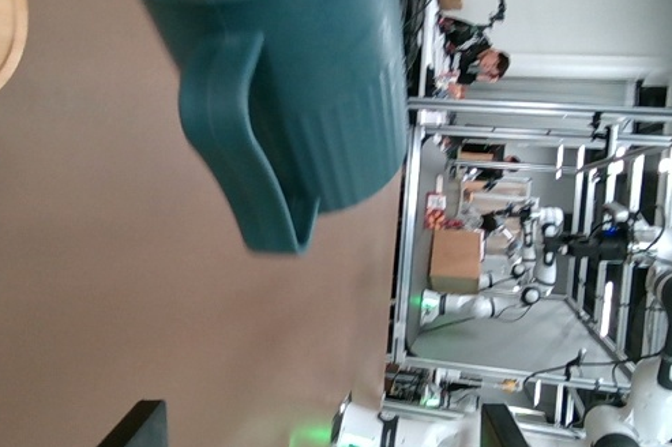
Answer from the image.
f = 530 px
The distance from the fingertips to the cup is 11 centimetres.
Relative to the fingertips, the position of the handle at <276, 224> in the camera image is higher.
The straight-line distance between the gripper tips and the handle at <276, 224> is 6 centimetres.
